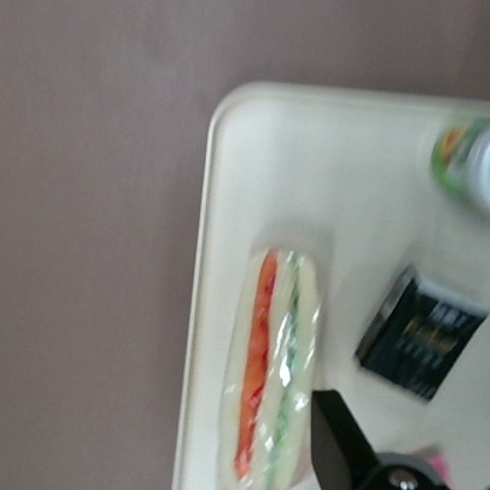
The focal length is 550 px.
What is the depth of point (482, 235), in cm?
35.9
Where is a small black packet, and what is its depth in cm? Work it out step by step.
Position in the image: (425, 324)
Endpoints: (392, 381), (446, 289)
Span in the image = √((446 − 392)² + (381 − 289)²) = 107 px
Physical span ≈ 6.9 cm
Distance from the camera = focal length × physical span / span in the image = 550 × 6.9 / 107 = 35.5 cm
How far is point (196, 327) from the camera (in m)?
0.387
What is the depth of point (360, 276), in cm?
37.1
